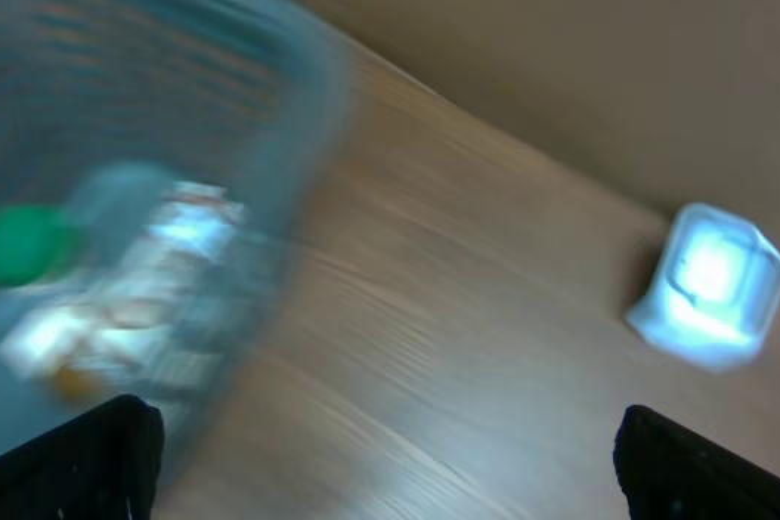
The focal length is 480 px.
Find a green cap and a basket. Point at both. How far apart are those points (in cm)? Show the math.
Green cap: at (19, 241), depth: about 37.6 cm
Basket: at (101, 92), depth: about 40.7 cm
Offset in the image plane: about 13.7 cm
Depth offset = 40.7 - 37.6 = 3.1 cm
Distance = sqrt(offset in the image plane^2 + depth offset^2) = sqrt(13.7^2 + 3.1^2) = 14.0 cm
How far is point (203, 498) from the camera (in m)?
0.423
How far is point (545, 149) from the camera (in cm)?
60.0
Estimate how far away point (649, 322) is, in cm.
49.0
